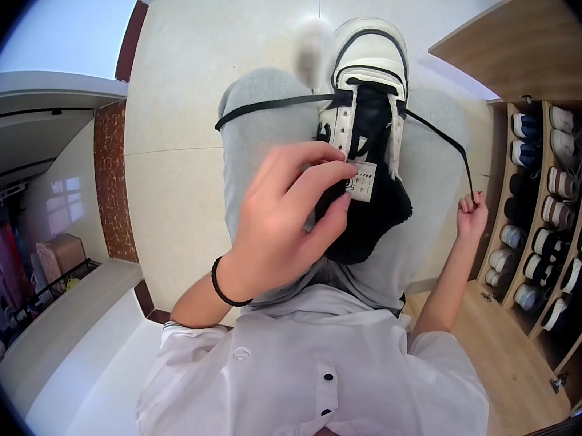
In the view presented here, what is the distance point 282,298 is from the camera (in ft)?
1.202

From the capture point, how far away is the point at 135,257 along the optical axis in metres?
0.921

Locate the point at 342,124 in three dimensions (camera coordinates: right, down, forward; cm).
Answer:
(4.4, -8.2, 18.0)

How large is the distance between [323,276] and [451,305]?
258 mm

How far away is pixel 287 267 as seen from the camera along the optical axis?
0.573 ft

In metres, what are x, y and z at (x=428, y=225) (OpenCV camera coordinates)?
(0.162, 0.009, 0.230)

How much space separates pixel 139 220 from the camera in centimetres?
85.2

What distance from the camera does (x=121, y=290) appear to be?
81.8 centimetres

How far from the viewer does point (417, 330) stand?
355 mm

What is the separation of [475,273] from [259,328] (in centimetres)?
85.9

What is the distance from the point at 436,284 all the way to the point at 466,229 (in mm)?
133

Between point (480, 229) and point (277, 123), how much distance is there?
1.478 ft

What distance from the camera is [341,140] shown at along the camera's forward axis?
0.182 m

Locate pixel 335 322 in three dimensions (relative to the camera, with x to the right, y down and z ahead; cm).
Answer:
(6.8, 16.4, 32.1)

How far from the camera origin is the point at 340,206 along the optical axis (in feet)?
0.565

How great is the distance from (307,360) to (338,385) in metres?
0.052

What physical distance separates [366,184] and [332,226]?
67mm

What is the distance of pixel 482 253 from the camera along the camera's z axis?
2.212 feet
